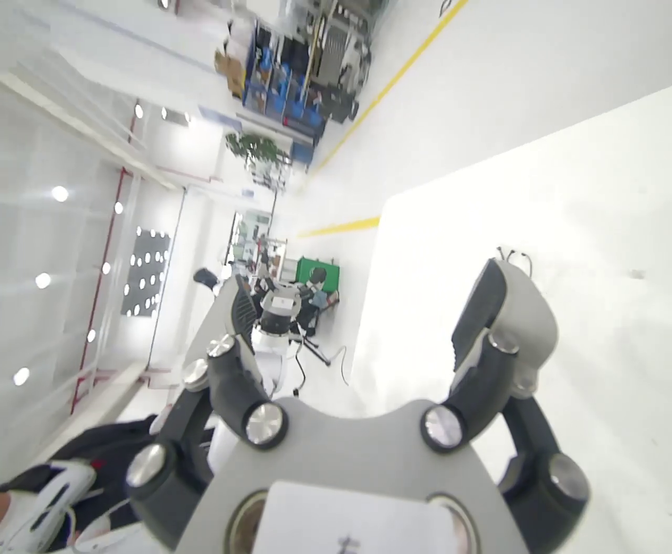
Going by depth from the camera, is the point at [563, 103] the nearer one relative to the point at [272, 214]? yes
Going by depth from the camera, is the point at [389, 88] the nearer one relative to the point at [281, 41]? yes
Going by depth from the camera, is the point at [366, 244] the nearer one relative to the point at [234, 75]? yes
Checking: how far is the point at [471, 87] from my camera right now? approximately 1.37 m
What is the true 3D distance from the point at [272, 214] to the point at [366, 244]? approximately 5.55 m
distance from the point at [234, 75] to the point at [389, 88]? approximately 3.47 m
